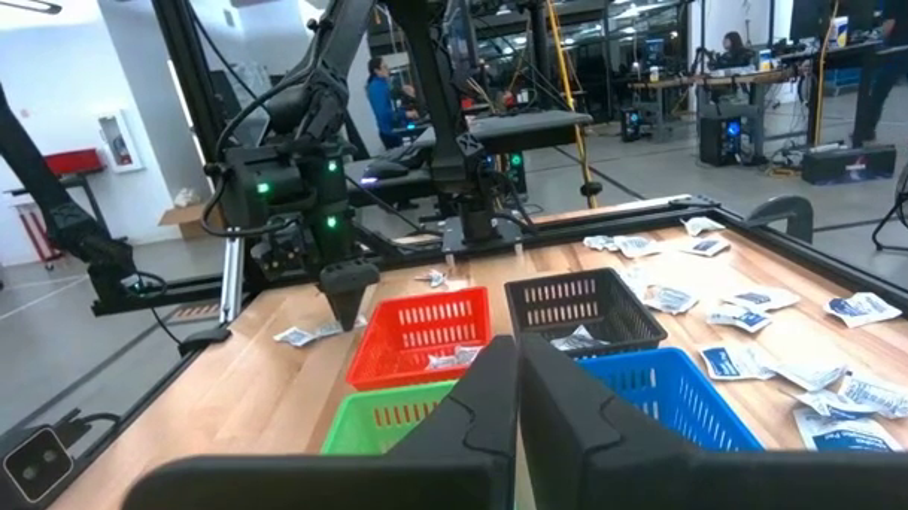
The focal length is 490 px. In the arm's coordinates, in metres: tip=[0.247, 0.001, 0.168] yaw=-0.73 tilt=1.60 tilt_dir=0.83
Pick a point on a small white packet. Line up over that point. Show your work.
Small white packet: pixel (829, 434)
Going straight down, the gripper lands: below the image
Error right in the image ≈ 0.197 m
Error up in the image ≈ 0.162 m
Image right, in the arm's axes = (cos(yaw), sin(yaw)) = (cos(-0.73), sin(-0.73)) = (0.745, -0.667)
Image up, in the arm's axes = (-sin(yaw), cos(yaw)) = (0.667, 0.745)
Move = error right × image right + error up × image up = 0.197 × (0.745, -0.667) + 0.162 × (0.667, 0.745) = (0.255, -0.011) m
Target = tip + move = (0.247, 0.001) + (0.255, -0.011) = (0.502, -0.010) m
Distance to move = √(0.255² + (-0.011)²) = 0.255 m
Already lined up (within 0.02 m)? 0.255 ≥ 0.02, so no
